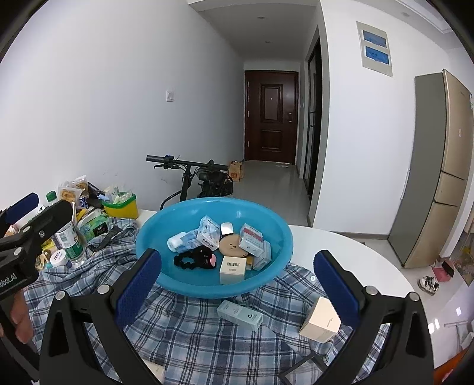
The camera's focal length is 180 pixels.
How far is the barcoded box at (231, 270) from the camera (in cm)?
36.0
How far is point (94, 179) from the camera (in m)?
0.718
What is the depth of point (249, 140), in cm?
415.1
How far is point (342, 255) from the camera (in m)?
0.437
